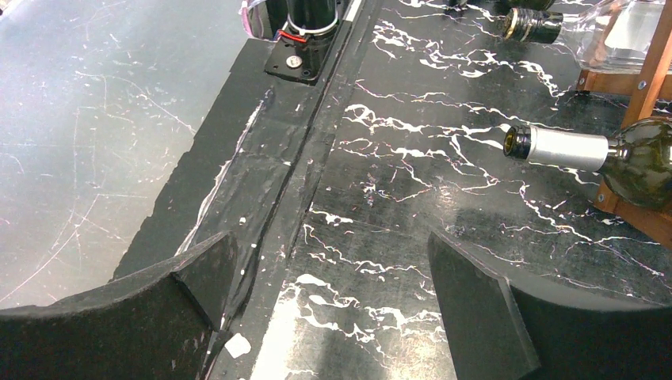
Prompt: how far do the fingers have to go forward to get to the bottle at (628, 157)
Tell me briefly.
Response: Something like 10.2 cm.

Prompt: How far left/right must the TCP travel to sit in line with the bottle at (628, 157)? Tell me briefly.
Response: For the bottle at (628, 157): 22.5 cm to the right.

